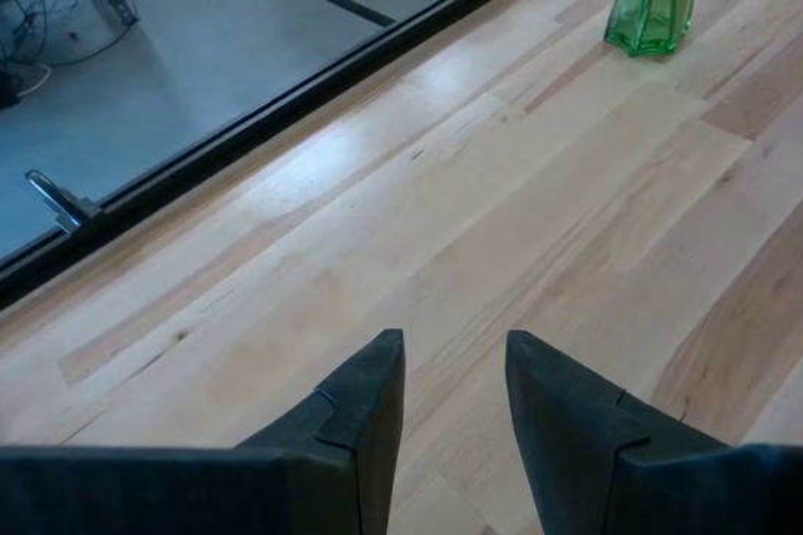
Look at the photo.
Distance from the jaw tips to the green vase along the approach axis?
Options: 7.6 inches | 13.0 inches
13.0 inches
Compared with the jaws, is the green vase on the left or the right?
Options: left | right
right
